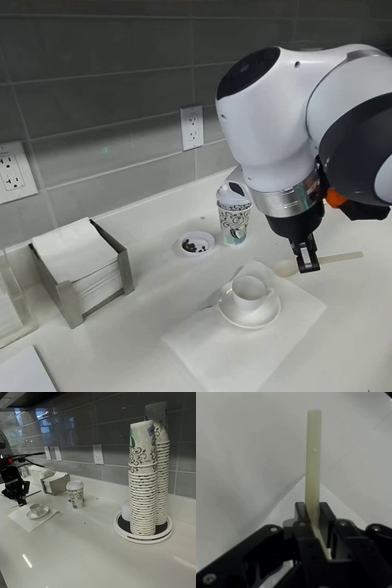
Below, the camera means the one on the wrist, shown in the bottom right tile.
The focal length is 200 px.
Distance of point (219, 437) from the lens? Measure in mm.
321
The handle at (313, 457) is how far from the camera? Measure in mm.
166
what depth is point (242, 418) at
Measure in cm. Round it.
32
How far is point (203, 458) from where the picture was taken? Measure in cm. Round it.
32
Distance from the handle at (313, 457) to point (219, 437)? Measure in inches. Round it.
9
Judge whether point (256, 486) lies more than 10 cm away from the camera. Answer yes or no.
yes
